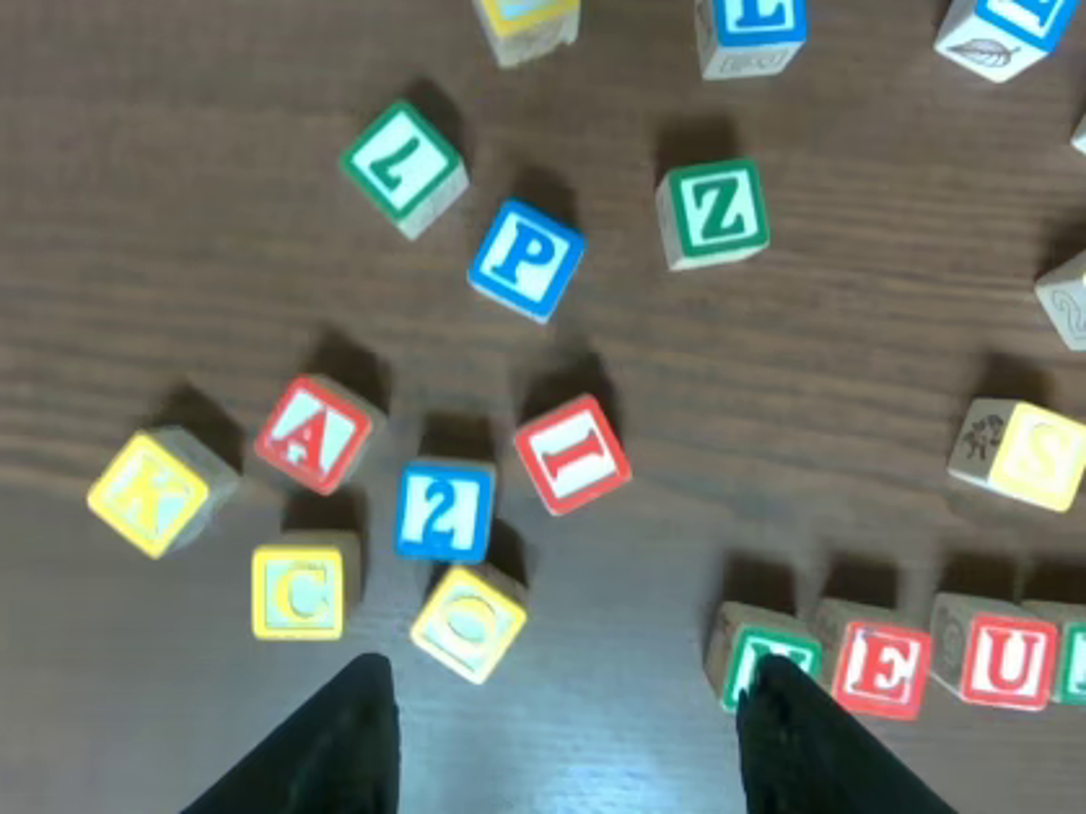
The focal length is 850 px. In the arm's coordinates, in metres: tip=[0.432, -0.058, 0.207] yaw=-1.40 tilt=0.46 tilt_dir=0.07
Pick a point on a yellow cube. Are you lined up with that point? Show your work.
Yellow cube: pixel (473, 615)
Spot straight below the gripper: (531, 497)
Gap right in the image ≈ -0.019 m
Gap up in the image ≈ -0.036 m
Image right, in the arm's axes = (cos(yaw), sin(yaw)) = (cos(-1.40), sin(-1.40)) = (0.170, -0.985)
Image up, in the arm's axes = (-sin(yaw), cos(yaw)) = (0.985, 0.170)
Move = gap right · image right + gap up · image up = -0.019 · (0.170, -0.985) + (-0.036) · (0.985, 0.170) = (-0.039, 0.013) m
Goal = tip + move = (0.432, -0.058) + (-0.039, 0.013) = (0.393, -0.045) m
Length of the move = √((-0.039)² + 0.013²) = 0.041 m
Lined up (within 0.02 m)? 0.041 ≥ 0.02, so no
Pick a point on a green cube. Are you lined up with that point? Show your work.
Green cube: pixel (405, 167)
Spot straight below the gripper: (531, 497)
Gap right in the image ≈ -0.042 m
Gap up in the image ≈ 0.111 m
Image right, in the arm's axes = (cos(yaw), sin(yaw)) = (cos(-1.40), sin(-1.40)) = (0.170, -0.985)
Image up, in the arm's axes = (-sin(yaw), cos(yaw)) = (0.985, 0.170)
Move = gap right · image right + gap up · image up = -0.042 · (0.170, -0.985) + 0.111 · (0.985, 0.170) = (0.102, 0.060) m
Goal = tip + move = (0.432, -0.058) + (0.102, 0.060) = (0.534, 0.002) m
Length of the move = √(0.102² + 0.060²) = 0.118 m
Lined up (within 0.02 m)? 0.118 ≥ 0.02, so no
